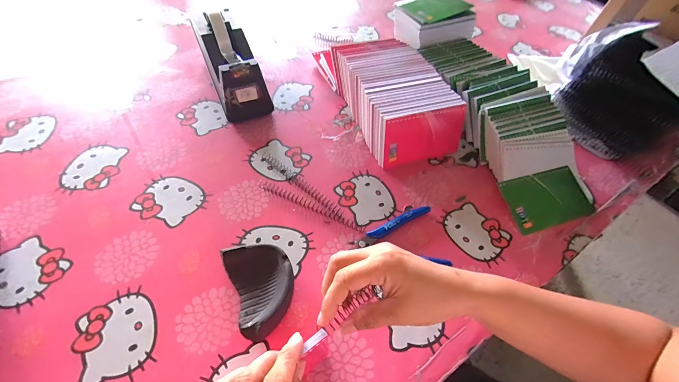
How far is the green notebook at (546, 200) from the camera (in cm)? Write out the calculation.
Edge pixels: (511, 212), (583, 191)
Physical span ≈ 10.9 cm
Span in the image = sqrt((583 - 511)^2 + (212 - 191)^2) = 75 px
Focal length ≈ 300 px
Depth = focal length * physical span / span in the image = 300 * 10.9 / 75 = 43.6 cm
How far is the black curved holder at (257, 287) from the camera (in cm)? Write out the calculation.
Edge pixels: (240, 245), (264, 340)
Physical span ≈ 10.7 cm
Span in the image = sqrt((264 - 240)^2 + (340 - 245)^2) = 98 px
Depth = focal length * physical span / span in the image = 300 * 10.7 / 98 = 32.8 cm
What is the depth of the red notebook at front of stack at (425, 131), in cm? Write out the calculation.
Edge pixels: (379, 144), (463, 127)
Physical span ≈ 12.7 cm
Span in the image = sqrt((463 - 379)^2 + (144 - 127)^2) = 86 px
Depth = focal length * physical span / span in the image = 300 * 12.7 / 86 = 44.3 cm
